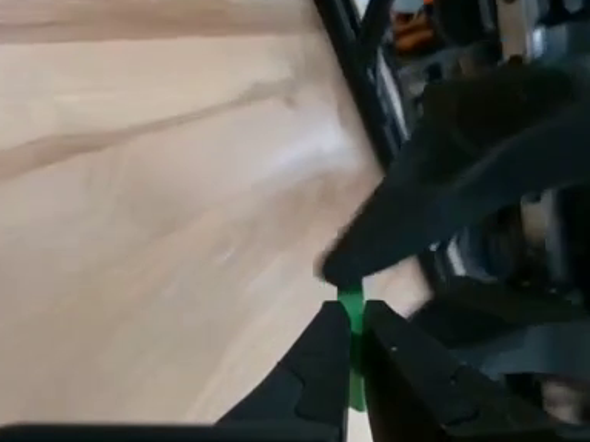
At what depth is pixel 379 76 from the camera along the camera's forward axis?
53.8 cm

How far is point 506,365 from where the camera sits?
139 mm

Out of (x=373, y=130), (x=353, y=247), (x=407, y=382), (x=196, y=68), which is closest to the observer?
(x=407, y=382)

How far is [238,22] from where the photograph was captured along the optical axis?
1.173 ft

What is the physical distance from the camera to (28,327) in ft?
0.550

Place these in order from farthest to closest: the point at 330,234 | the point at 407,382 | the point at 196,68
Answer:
the point at 330,234
the point at 196,68
the point at 407,382

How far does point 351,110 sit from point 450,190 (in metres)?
0.407

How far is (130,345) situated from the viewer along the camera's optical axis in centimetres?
20.0

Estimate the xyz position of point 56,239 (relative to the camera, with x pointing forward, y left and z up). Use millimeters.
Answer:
(186, 88, -7)

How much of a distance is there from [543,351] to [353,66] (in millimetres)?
420

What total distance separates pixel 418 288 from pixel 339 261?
0.433 meters

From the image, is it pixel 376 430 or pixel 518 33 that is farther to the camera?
pixel 518 33

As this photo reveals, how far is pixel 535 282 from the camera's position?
16.4 cm

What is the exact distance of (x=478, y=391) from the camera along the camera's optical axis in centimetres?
6.4

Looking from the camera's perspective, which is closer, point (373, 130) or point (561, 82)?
point (561, 82)

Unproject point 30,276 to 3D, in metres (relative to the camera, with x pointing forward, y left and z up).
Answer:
(0.173, 0.092, -0.019)

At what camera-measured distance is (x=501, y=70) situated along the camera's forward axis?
135mm

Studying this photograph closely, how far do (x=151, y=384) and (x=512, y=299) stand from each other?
142mm

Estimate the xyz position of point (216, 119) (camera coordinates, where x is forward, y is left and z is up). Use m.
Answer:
(0.299, 0.046, 0.060)

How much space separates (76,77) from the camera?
0.217m

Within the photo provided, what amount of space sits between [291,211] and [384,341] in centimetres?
26.5

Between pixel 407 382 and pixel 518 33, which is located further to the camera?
pixel 518 33

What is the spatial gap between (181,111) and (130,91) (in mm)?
35
